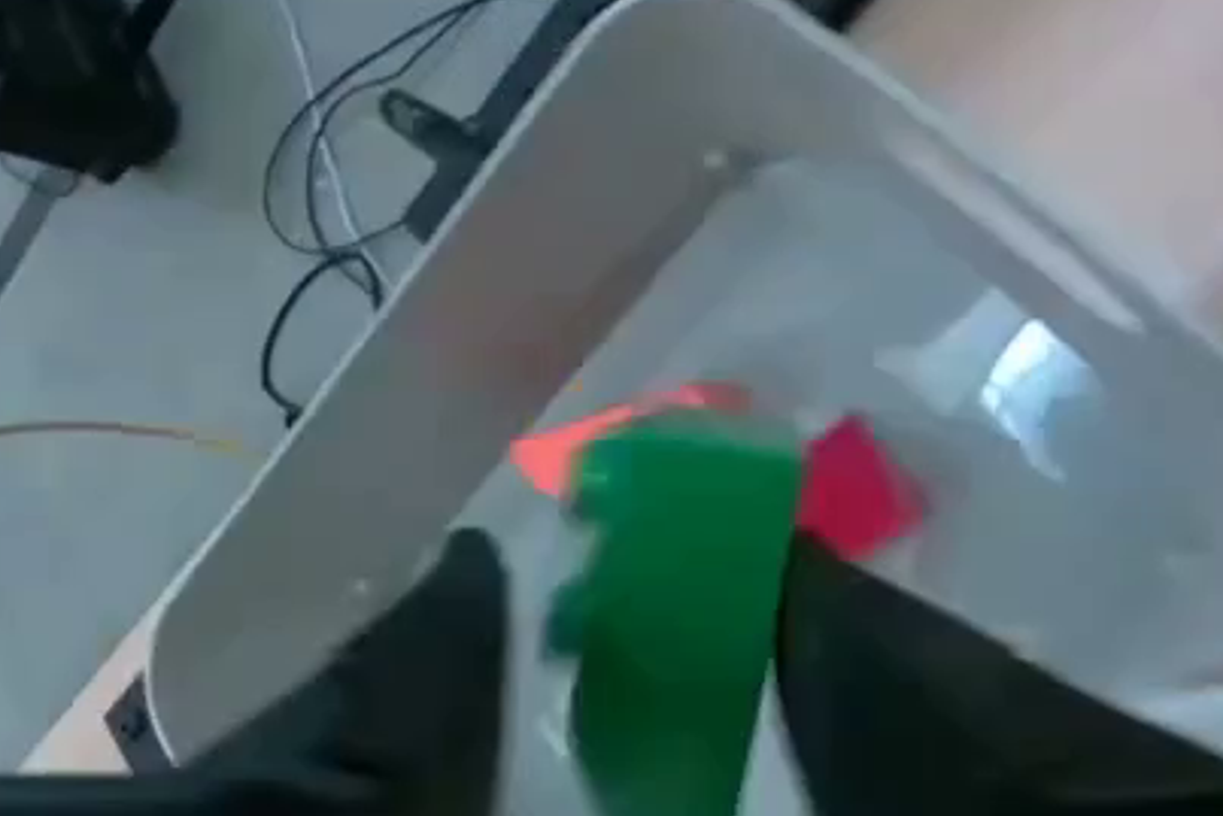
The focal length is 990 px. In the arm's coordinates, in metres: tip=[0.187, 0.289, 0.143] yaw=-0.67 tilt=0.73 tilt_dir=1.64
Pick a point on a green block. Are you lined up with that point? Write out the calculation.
Green block: at (678, 644)
Spot straight below the gripper: (634, 582)
Offset right in the image ≈ 0.010 m
Offset up in the image ≈ -0.006 m
Image right, in the arm's axes = (cos(yaw), sin(yaw)) = (cos(-0.67), sin(-0.67)) = (0.784, -0.621)
Image up, in the arm's axes = (-sin(yaw), cos(yaw)) = (0.621, 0.784)
Move = offset right × image right + offset up × image up = 0.010 × (0.784, -0.621) + (-0.006) × (0.621, 0.784) = (0.004, -0.011) m
New position = tip + move = (0.187, 0.289) + (0.004, -0.011) = (0.191, 0.278) m
Length of the move = √(0.004² + (-0.011)²) = 0.012 m
Lined up (within 0.02 m)? 0.012 < 0.02, so yes
